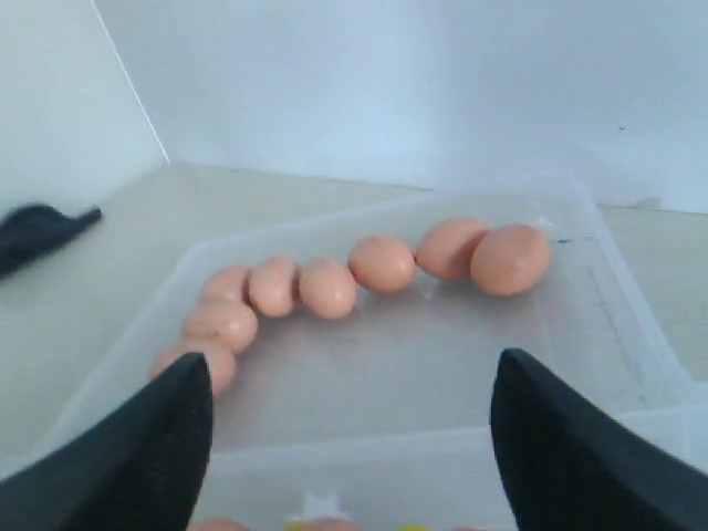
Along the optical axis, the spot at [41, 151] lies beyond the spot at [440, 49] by 40.9 cm.
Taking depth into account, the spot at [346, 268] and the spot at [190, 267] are 14.2 cm apart.
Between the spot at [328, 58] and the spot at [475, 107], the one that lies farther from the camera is the spot at [328, 58].
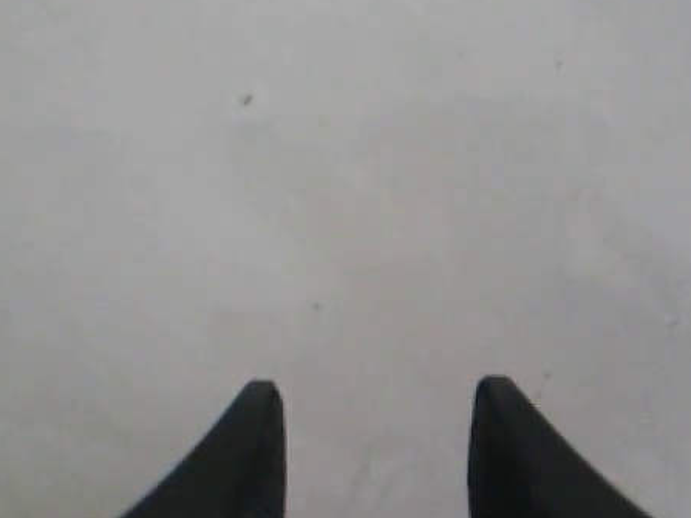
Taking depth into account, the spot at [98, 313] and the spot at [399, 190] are 6.6 cm apart.
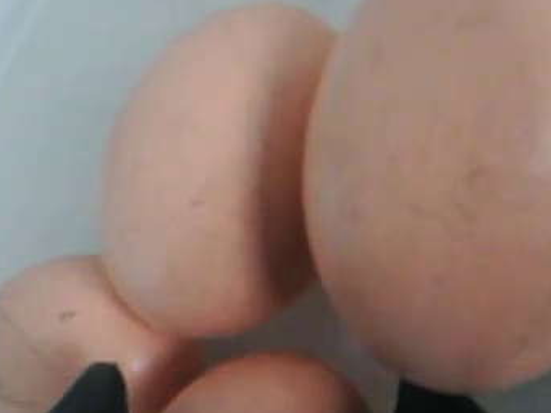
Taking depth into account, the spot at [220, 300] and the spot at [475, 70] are 5.3 cm apart.
